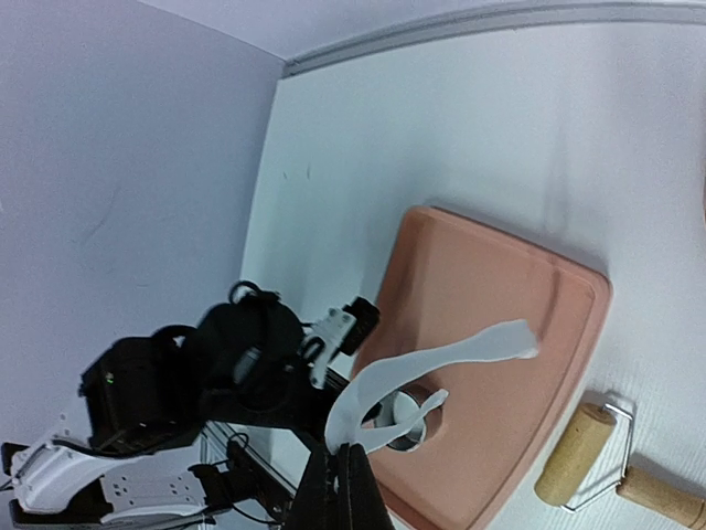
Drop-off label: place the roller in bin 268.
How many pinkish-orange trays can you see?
There is one pinkish-orange tray.
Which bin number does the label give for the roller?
Bin 268.
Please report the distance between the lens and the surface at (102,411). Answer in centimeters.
22.5
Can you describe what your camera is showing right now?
A pinkish-orange tray with a small metallic cup-like object in it sits on a white surface beside a pale wall. A wooden roller with a metal wire frame lies to the right of the tray. A black and white robot arm reaches in from the left, and a dark gripper with pale, curved pieces in front of it is at the bottom.
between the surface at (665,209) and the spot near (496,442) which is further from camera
spot near (496,442)
